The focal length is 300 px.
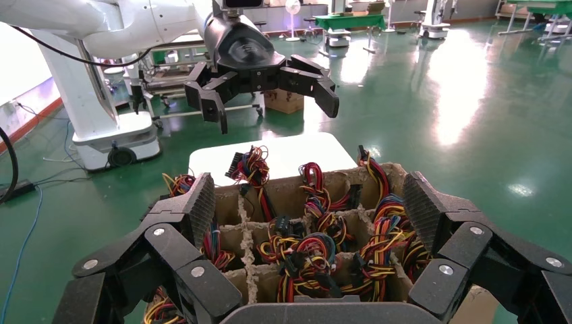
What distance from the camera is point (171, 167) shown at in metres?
2.381

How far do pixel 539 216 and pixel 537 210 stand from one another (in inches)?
2.34

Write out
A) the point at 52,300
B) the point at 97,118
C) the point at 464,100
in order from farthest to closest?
1. the point at 464,100
2. the point at 97,118
3. the point at 52,300

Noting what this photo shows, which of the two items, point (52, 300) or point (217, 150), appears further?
point (52, 300)

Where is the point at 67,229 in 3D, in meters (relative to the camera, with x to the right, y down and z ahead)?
(-1.375, 0.397, 1.813)

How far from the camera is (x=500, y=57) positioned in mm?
4679

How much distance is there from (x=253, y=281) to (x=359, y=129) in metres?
2.610

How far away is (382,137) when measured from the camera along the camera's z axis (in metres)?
2.691

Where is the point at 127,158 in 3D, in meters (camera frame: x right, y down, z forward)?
(-1.270, -0.051, 2.321)

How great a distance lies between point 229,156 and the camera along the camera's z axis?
110.8cm

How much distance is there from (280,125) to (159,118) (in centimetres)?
129.6

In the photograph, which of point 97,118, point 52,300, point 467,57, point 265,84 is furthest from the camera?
point 467,57

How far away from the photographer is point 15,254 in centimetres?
166.0

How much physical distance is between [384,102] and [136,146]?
2583mm

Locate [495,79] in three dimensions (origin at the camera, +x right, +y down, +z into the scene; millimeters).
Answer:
(2732, -1133, 3836)

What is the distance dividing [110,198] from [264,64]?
215.5cm

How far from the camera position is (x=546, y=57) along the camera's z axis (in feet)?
14.999

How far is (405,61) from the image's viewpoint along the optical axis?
4.641 m

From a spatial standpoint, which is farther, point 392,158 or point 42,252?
point 392,158

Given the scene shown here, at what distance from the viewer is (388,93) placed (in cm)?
355.4

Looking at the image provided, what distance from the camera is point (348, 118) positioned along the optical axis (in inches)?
119.55

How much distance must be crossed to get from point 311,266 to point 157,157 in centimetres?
244.1

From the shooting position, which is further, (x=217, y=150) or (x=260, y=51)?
(x=217, y=150)
